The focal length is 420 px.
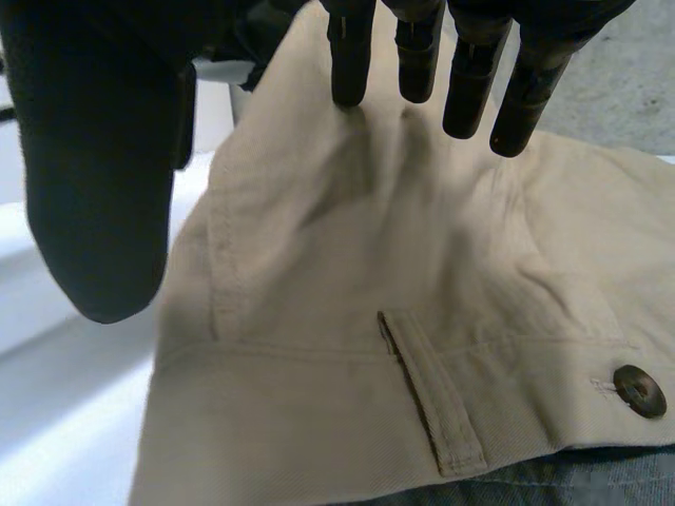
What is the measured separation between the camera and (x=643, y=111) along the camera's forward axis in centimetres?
62.2

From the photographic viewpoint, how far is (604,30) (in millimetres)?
608

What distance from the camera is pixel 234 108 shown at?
0.94 m

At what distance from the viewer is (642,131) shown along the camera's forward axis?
0.63 m

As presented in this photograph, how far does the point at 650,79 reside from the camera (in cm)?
60.5

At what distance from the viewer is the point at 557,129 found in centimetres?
67.9

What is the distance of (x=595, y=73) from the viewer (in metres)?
0.63

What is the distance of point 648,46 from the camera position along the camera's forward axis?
1.947 feet
